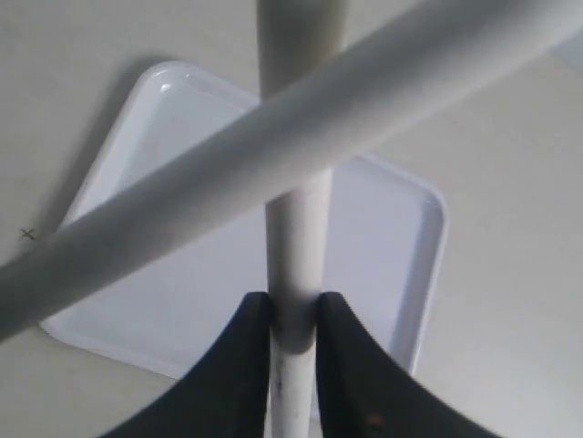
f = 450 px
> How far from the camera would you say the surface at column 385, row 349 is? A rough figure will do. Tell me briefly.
Somewhere near 33 centimeters.
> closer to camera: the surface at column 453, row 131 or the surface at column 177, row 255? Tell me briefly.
Should be the surface at column 177, row 255.
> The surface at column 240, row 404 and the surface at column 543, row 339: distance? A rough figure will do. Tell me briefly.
About 40 centimeters, straight-line.
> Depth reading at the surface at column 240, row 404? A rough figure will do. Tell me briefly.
I'd say 7 centimeters.
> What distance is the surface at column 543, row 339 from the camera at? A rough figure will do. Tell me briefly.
Depth: 39 centimeters.
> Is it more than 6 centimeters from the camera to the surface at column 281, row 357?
yes
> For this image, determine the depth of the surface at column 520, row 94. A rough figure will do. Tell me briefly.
Maybe 43 centimeters.
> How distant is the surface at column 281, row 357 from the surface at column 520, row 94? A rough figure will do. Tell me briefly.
They're about 41 centimeters apart.
